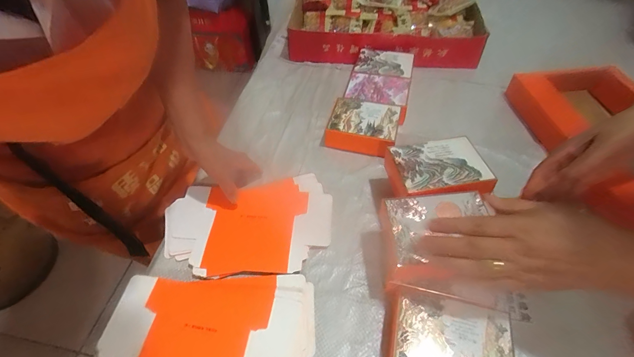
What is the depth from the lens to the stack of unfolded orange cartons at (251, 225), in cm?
49.2
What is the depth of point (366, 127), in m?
0.570
